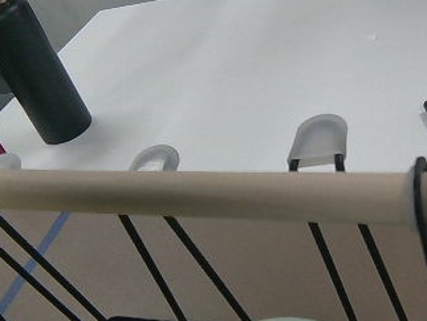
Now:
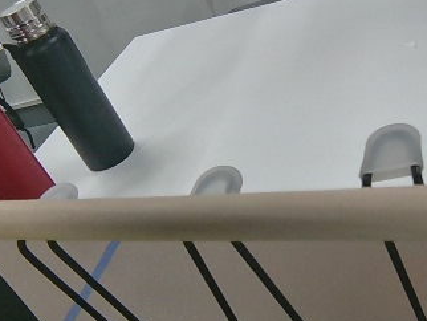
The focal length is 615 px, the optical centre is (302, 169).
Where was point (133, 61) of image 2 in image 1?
[95, 35]
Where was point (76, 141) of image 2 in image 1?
[31, 113]
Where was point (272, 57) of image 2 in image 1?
[235, 40]
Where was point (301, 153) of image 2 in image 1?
[257, 137]
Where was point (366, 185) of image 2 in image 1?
[293, 169]
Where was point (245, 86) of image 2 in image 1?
[207, 68]
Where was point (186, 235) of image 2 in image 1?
[118, 208]
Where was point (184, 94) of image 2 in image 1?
[146, 72]
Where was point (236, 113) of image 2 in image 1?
[196, 94]
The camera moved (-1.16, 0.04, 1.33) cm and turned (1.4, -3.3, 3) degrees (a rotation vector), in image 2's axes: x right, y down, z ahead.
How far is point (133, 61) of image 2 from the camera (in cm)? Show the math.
In image 1: (95, 35)
Lens distortion: small
Corrected for the turn = (95, 35) rotated by (-1.4, 3.3, -3) degrees = (128, 63)
Disparity in x = 128 - 133 = -5 px, too small to triangulate
Estimated depth ≈ 112.6 cm
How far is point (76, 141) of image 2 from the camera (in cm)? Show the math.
In image 1: (31, 113)
Lens distortion: small
Corrected for the turn = (31, 113) rotated by (-1.4, 3.3, -3) degrees = (71, 142)
Disparity in x = 71 - 76 = -5 px, too small to triangulate
Estimated depth ≈ 80.3 cm
